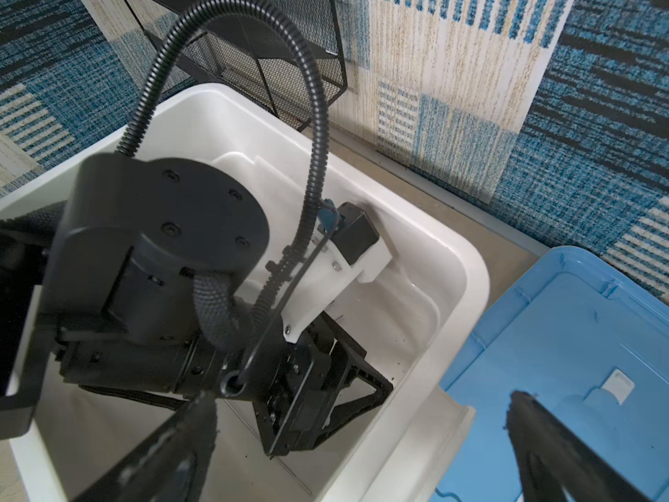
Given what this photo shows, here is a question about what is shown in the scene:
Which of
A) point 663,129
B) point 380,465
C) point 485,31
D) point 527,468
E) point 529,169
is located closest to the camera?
point 527,468

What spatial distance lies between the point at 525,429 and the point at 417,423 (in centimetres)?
9.1

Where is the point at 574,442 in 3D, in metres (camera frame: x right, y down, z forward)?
(0.056, 0.042, 0.069)

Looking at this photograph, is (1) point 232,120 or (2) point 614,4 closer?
(2) point 614,4

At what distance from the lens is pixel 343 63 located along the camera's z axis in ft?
1.31

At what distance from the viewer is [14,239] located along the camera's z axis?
0.16m

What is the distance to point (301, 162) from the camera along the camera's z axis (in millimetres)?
262

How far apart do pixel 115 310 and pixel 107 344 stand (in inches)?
1.20

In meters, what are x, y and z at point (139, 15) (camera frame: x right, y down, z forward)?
(-0.345, -0.396, 0.573)

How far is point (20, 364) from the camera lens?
14.3cm

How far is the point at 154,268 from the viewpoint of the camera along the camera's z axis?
118 millimetres

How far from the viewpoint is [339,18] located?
0.40m

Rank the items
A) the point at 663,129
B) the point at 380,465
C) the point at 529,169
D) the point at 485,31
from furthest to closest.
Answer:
the point at 529,169 > the point at 485,31 > the point at 663,129 > the point at 380,465

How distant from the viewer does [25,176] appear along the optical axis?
0.59 meters

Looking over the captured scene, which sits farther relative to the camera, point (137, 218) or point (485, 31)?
point (485, 31)

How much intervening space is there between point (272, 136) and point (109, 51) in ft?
1.68

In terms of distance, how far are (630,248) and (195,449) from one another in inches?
16.87

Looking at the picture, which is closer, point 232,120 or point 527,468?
point 527,468

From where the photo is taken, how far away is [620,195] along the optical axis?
0.939ft

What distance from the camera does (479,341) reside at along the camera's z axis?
313mm

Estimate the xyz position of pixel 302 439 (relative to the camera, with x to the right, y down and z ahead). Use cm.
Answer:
(-1.8, 10.7, 19.5)

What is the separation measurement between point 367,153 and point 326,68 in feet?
0.44

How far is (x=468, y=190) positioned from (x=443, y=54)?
17.2cm
